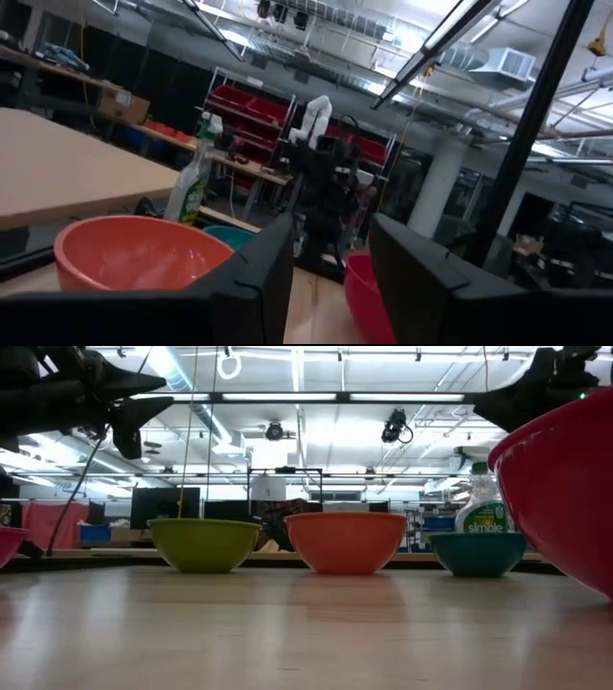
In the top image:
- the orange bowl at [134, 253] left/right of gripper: left
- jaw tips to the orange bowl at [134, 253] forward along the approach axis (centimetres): 26.8
